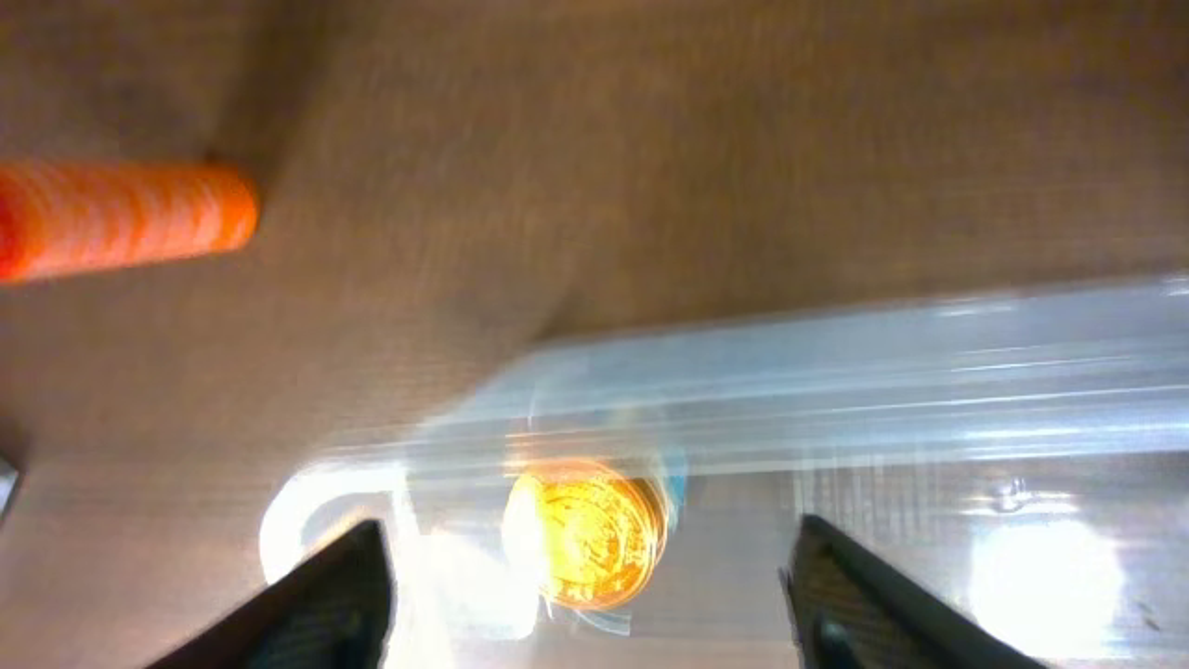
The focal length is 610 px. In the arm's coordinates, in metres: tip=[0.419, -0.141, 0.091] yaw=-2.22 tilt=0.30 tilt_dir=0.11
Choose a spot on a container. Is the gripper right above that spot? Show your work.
Container: pixel (963, 424)
Where the gripper would land: (659, 373)
Offset right in the picture ~ 0.089 m
Offset up in the picture ~ -0.009 m
Picture right, in the arm's axes = (cos(yaw), sin(yaw)) = (cos(-2.22), sin(-2.22)) = (-0.605, -0.797)
Picture up, in the arm's axes = (-sin(yaw), cos(yaw)) = (0.797, -0.605)
Move = offset right * picture right + offset up * picture up = 0.089 * (-0.605, -0.797) + (-0.009) * (0.797, -0.605) = (-0.061, -0.065) m
Goal = tip + move = (0.419, -0.141) + (-0.061, -0.065) = (0.358, -0.206) m
Distance to move = sqrt((-0.061)**2 + (-0.065)**2) = 0.089 m
Lined up (within 0.02 m)? 0.089 >= 0.02, so no
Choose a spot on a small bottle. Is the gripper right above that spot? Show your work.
Small bottle: pixel (93, 216)
Where the gripper would land: (659, 373)
Offset right in the picture ~ -0.140 m
Offset up in the picture ~ 0.048 m
Picture right, in the arm's axes = (cos(yaw), sin(yaw)) = (cos(-2.22), sin(-2.22)) = (-0.605, -0.797)
Picture up, in the arm's axes = (-sin(yaw), cos(yaw)) = (0.797, -0.605)
Move = offset right * picture right + offset up * picture up = -0.140 * (-0.605, -0.797) + 0.048 * (0.797, -0.605) = (0.123, 0.083) m
Goal = tip + move = (0.419, -0.141) + (0.123, 0.083) = (0.542, -0.058) m
Distance to move = sqrt(0.123**2 + 0.083**2) = 0.148 m
Lined up (within 0.02 m)? 0.148 >= 0.02, so no
